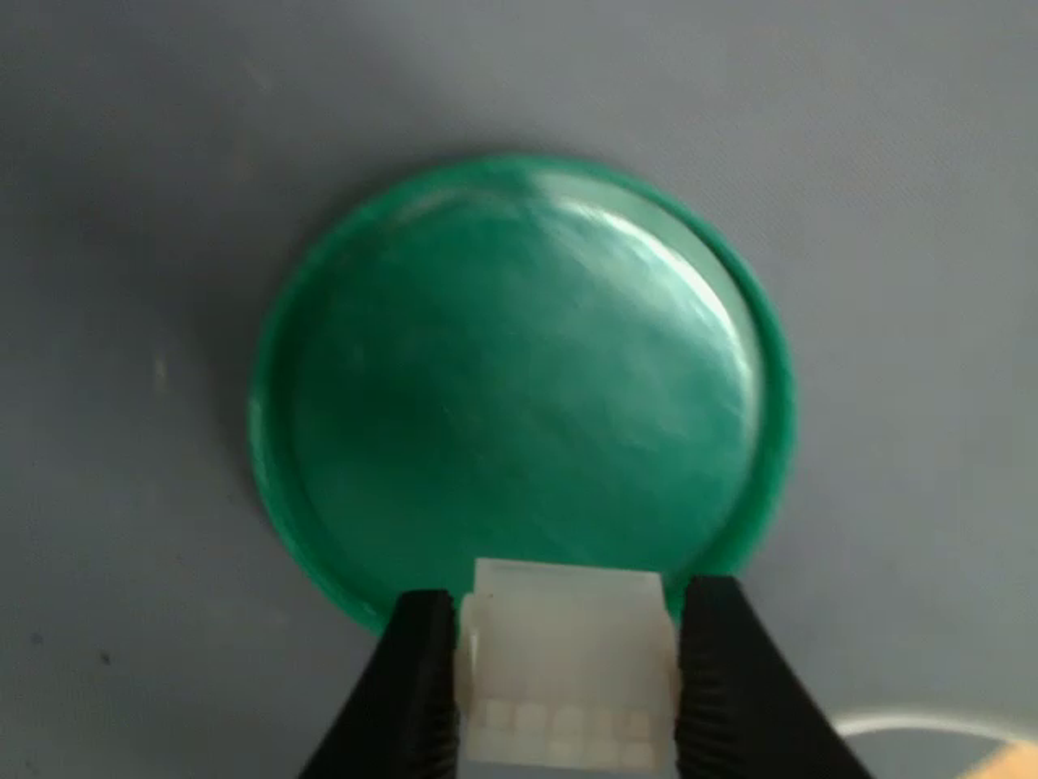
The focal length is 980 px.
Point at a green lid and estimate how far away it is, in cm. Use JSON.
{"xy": [519, 391], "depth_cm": 15.9}
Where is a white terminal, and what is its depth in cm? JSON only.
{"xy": [566, 662], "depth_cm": 11.5}
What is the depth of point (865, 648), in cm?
18.3
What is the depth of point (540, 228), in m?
0.15
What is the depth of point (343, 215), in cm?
15.1
